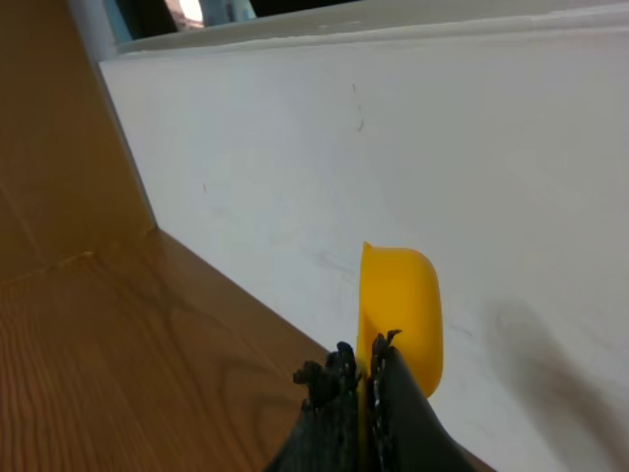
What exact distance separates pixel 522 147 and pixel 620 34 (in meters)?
0.07

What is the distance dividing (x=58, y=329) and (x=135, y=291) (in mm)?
121

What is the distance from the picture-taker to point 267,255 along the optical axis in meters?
0.57

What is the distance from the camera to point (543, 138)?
21.3 centimetres

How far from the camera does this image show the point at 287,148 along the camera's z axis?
42.5cm

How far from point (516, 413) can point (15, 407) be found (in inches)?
22.73

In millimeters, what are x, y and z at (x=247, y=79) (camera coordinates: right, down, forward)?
(-67, -159, 436)

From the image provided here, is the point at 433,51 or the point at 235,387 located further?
the point at 235,387

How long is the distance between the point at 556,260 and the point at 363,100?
0.566 ft

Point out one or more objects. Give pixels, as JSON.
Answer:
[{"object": "yellow plastic scoop", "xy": [402, 308]}]

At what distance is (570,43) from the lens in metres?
0.19

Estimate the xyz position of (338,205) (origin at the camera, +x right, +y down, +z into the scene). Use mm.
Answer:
(23, -28, 391)

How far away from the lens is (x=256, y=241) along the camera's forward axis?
58.3cm

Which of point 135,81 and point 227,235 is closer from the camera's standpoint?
point 227,235

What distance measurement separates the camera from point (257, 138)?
18.35 inches

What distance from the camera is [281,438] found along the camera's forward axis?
0.43 meters

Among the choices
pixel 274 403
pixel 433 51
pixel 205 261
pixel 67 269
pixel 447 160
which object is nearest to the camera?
pixel 433 51

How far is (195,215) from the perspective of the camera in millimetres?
750
